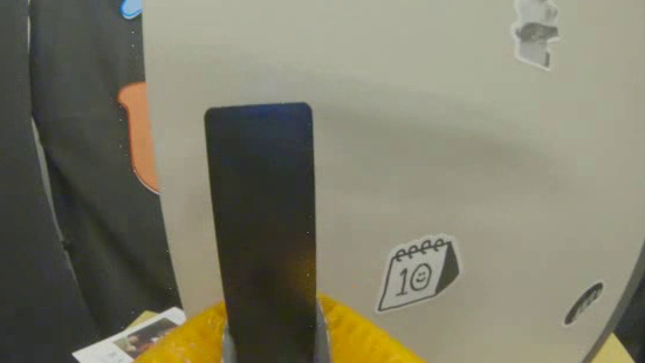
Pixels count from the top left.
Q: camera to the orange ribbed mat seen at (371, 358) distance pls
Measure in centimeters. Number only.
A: 10.9
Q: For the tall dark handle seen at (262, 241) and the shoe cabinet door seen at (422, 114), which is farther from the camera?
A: shoe cabinet door
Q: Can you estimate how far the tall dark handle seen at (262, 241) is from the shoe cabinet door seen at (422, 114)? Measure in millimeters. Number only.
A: 107
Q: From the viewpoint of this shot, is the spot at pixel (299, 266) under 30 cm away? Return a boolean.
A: true
